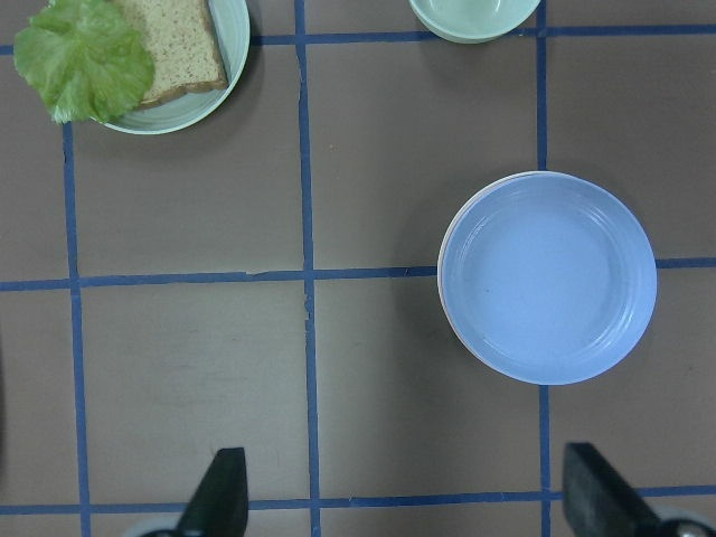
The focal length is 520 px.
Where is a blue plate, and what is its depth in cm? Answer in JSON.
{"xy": [548, 267], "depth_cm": 53.5}
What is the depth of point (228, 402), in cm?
54.6
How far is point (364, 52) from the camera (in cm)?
53.1
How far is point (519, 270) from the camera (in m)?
0.535
